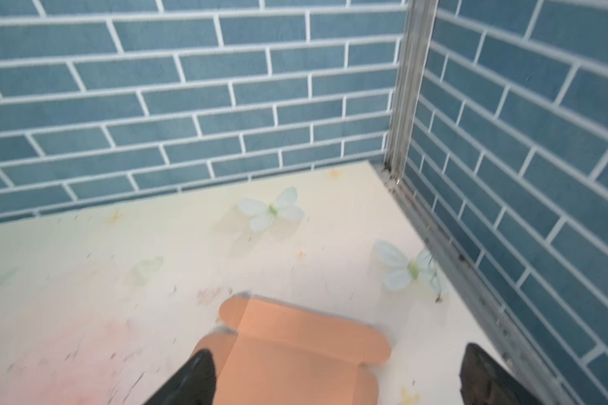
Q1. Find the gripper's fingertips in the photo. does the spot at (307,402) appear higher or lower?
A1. lower

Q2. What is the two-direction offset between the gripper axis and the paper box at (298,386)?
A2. left by 1.4 in, down by 7.9 in

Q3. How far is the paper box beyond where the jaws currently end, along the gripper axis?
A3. ~4.5 in

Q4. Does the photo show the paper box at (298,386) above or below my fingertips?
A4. below

